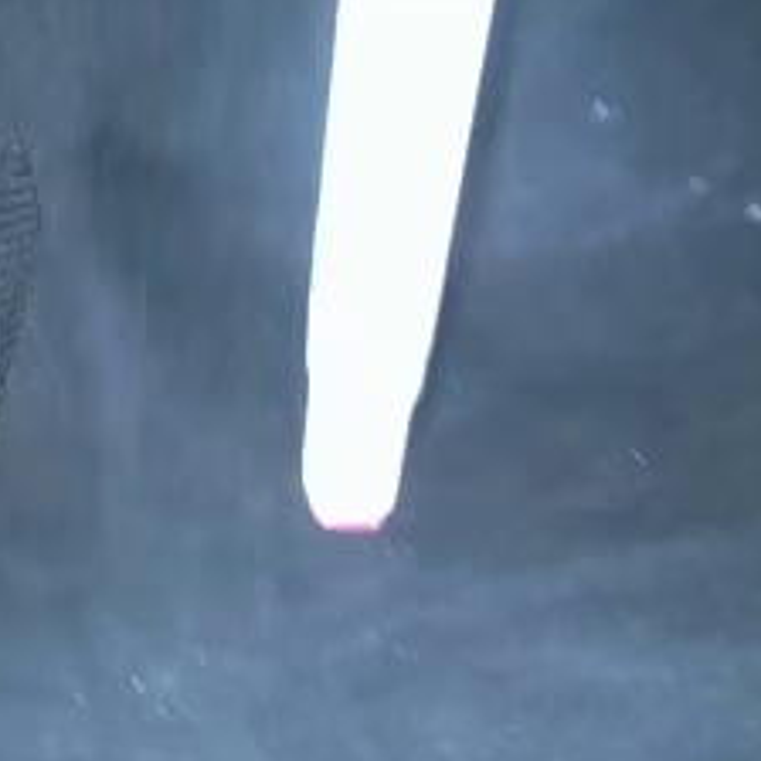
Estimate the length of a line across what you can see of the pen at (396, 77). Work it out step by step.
Actual span ~ 2.0 cm
Edges: (332, 71), (498, 87)
Span in the image = sqrt((498 - 332)**2 + (87 - 71)**2) = 167 px
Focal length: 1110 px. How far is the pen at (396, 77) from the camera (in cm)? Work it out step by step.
Depth = focal length * actual span / span in the image = 1110 * 2.0 / 167 = 13.3 cm
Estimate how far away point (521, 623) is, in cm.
20.2
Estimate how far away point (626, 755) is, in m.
0.23
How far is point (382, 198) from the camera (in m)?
0.14
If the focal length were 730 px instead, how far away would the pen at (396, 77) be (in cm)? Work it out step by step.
Depth = focal length * actual span / span in the image = 730 * 2.0 / 167 = 8.7 cm
